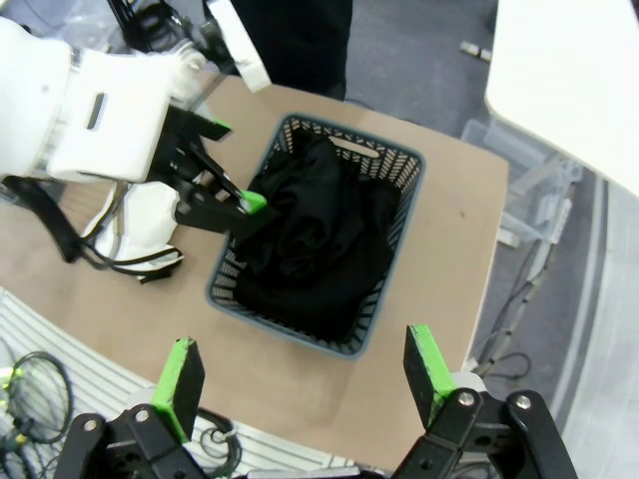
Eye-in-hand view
1. Nearer to camera: the spot at (392, 99), or the basket at (394, 161)?
the basket at (394, 161)
2. What distance separates the spot at (601, 288) from the camera?
1.36 m
3. How far off is the spot at (218, 407) from whoever took this picture?
0.54 m
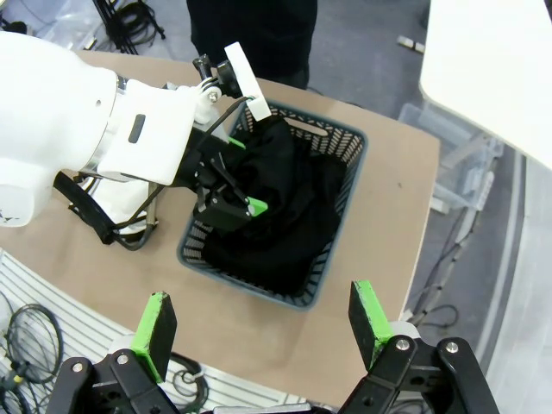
4. Nearer to camera: the spot at (90, 122), or the basket at (354, 172)?
the spot at (90, 122)
5. What distance separates the spot at (402, 207) from the camera?
0.59 m
6. How far off is the spot at (339, 173) from whoever took this picture?
0.50 m
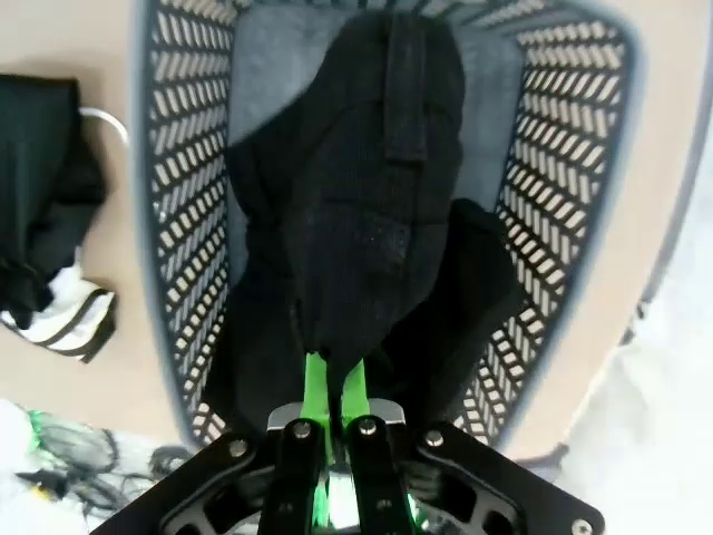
7. Nearer to camera: the spot at (93, 518), or the spot at (605, 399)?
the spot at (93, 518)
8. What distance separates the spot at (78, 66) from the camera?
0.23 m
9. How far off is the spot at (685, 246) from whoever took this picture?
1.13 m
